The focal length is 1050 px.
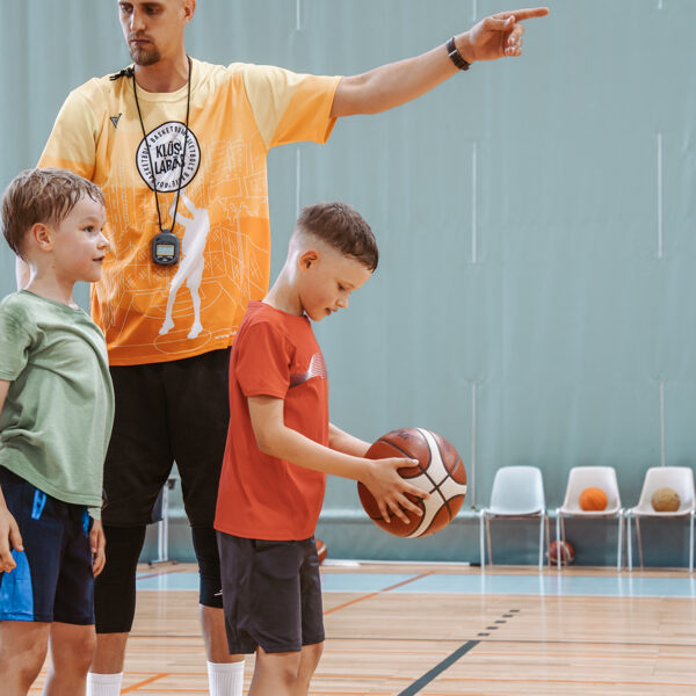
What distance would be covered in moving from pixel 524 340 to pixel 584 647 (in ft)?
15.9

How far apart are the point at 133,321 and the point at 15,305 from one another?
1.68 ft

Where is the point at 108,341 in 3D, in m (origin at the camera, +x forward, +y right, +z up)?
(2.50, -0.57, 0.02)

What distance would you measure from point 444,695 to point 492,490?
18.6ft

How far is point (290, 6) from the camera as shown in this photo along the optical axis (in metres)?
9.66

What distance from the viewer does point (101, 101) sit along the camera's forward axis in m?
2.54

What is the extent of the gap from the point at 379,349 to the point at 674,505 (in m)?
2.80

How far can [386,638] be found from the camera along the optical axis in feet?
15.5

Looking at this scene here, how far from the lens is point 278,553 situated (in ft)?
6.75

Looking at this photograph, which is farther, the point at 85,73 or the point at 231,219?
the point at 85,73

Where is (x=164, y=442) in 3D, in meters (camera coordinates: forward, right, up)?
(2.47, -0.43, -0.22)

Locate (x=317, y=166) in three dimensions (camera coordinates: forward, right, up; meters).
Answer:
(9.50, -0.28, 1.65)

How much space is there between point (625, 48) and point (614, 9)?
35 cm

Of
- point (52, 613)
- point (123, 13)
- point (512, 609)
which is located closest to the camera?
point (52, 613)

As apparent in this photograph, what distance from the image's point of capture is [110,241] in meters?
2.49

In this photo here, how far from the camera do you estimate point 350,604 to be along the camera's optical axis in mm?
6043

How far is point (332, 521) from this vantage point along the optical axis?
363 inches

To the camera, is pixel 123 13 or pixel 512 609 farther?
pixel 512 609

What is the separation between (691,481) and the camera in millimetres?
8359

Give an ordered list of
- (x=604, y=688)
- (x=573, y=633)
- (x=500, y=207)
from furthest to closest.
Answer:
(x=500, y=207) → (x=573, y=633) → (x=604, y=688)

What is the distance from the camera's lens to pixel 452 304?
9.19m

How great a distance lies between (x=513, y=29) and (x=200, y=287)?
941 mm
